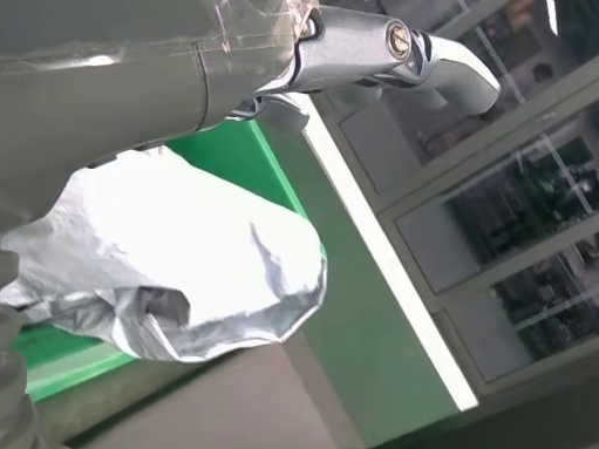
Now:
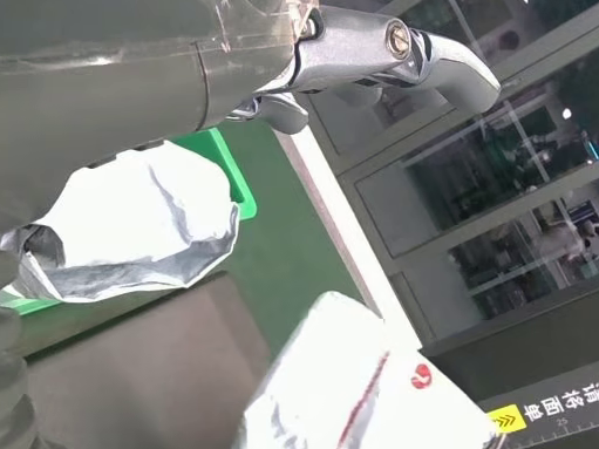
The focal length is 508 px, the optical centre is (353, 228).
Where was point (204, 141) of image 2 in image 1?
[274, 191]
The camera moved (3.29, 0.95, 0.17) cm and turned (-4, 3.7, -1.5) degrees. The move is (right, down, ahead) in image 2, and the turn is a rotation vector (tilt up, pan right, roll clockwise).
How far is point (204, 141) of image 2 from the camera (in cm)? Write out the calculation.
In image 1: (274, 191)
Lens distortion: small
Corrected for the turn = (274, 191) rotated by (4, -3.7, 1.5) degrees = (241, 152)
Parallax in x = 241 − 204 = 37 px
Pixels from centre = 241 − 353 = -112 px
Depth = (focal length × move right − pixels from centre × move ahead) / parallax = (508 × 3.29 − (-112) × 0.17) / 37 = (1671.32 − (-19.04)) / 37 = 1690.36 / 37 = 45.7 cm
